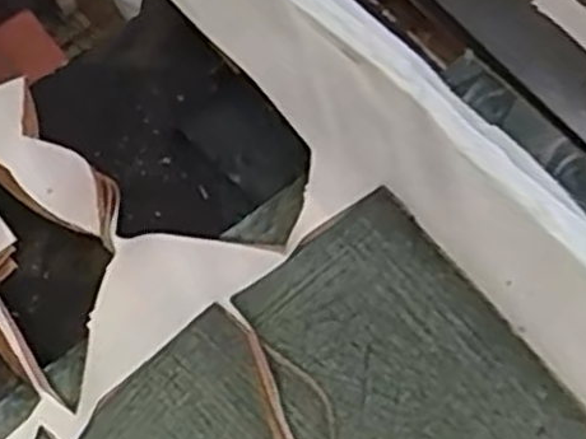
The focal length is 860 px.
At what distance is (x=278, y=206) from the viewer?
421mm

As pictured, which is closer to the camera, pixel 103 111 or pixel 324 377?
pixel 324 377

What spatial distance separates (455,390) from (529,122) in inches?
5.47

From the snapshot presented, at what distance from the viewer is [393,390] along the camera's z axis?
0.40 m

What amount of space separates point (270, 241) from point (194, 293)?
0.155ft

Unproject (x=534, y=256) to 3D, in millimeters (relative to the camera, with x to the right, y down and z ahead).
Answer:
(107, 15, 413)

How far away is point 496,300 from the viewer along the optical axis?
1.356 feet

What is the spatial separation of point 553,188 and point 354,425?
14.8 centimetres

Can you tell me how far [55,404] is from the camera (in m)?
0.37

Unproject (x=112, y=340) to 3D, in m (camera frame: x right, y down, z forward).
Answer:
(-0.080, 0.053, 0.378)

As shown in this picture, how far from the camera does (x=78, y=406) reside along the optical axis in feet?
1.23

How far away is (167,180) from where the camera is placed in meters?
0.44

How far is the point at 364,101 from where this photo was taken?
1.417 feet

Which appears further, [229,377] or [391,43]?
[391,43]

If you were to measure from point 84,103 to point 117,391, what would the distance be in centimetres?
15.6

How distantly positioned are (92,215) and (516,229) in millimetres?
200

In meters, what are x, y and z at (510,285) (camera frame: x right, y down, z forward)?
(0.096, 0.029, 0.411)

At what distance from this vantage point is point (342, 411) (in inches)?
15.51

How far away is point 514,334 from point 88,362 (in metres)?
0.19

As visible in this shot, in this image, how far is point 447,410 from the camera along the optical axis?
398 millimetres

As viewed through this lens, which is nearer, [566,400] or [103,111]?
[566,400]
